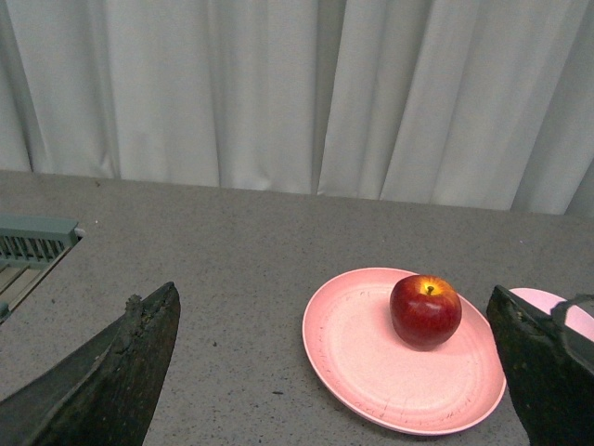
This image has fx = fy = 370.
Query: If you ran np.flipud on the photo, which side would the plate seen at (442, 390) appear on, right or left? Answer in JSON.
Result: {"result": "right"}
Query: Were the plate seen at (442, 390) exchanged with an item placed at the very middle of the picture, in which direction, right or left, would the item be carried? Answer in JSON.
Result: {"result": "right"}
